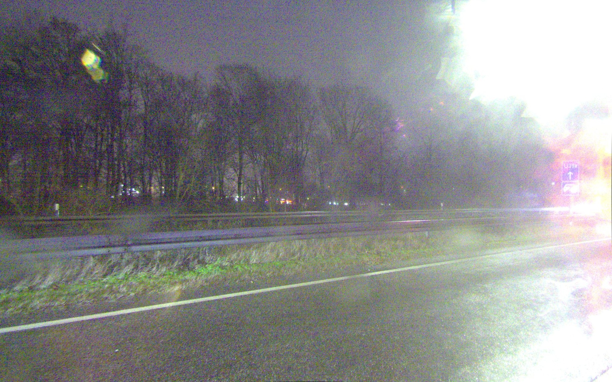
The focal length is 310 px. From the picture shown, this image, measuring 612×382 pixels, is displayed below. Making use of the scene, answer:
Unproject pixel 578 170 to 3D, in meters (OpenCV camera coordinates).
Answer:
(12.01, -0.98, 13.98)

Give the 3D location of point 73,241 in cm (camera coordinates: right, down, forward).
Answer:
(-358, 70, 478)

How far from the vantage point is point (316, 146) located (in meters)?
22.8

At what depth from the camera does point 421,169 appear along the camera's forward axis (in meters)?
56.5

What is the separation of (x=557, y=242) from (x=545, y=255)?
3028 millimetres

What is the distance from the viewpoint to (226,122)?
22.1 meters

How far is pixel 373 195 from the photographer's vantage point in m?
42.9

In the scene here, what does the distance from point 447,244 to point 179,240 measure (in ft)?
23.6

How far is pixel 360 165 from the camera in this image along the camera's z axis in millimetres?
25294

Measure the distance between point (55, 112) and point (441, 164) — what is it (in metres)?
51.0

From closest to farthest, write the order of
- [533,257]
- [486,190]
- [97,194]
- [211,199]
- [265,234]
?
[265,234]
[533,257]
[97,194]
[211,199]
[486,190]

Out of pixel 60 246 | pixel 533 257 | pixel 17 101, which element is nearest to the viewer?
pixel 60 246

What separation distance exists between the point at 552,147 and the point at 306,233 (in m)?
14.0

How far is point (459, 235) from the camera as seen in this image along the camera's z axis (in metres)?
9.81

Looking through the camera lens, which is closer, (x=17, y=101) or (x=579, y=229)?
(x=579, y=229)

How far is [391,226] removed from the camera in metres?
8.22

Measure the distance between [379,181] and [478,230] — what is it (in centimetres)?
4247

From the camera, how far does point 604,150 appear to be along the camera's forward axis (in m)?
9.23

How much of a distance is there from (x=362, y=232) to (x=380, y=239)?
3.17 ft

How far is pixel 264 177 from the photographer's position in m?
25.6

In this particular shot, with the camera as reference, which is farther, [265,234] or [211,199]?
[211,199]

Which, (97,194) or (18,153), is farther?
(18,153)

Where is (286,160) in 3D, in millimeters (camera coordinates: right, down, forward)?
(-1821, -2641, 26443)
